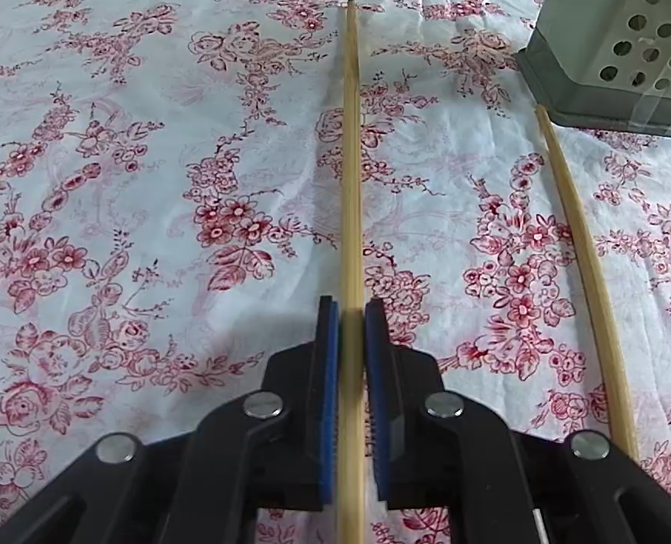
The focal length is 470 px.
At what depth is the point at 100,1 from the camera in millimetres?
213

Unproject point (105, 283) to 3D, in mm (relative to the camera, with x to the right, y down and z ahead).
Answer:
(-70, 5, 133)

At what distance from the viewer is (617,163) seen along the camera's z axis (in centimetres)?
18.1

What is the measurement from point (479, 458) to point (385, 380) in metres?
0.025

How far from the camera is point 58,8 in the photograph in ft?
0.682

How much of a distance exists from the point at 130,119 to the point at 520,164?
15.6 cm

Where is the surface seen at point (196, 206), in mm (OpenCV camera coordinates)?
(-46, -21, 150)

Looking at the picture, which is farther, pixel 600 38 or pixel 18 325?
pixel 600 38

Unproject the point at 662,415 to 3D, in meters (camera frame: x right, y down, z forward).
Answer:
(0.107, 0.052, 0.125)

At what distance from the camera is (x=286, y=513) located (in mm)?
107

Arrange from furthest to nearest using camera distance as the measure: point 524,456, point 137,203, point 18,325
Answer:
point 137,203, point 18,325, point 524,456

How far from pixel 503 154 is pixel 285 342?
0.114 meters

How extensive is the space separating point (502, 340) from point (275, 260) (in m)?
0.073

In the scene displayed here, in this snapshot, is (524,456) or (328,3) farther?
(328,3)

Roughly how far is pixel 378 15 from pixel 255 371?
192 mm

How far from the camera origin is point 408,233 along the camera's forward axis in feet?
0.502

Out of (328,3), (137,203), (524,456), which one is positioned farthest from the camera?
(328,3)

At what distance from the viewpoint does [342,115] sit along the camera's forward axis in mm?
175

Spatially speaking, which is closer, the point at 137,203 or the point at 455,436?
the point at 455,436

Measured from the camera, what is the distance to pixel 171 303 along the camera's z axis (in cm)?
13.2

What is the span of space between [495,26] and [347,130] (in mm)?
134

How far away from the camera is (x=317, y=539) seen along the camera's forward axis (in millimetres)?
104

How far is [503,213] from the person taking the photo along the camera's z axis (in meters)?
0.161
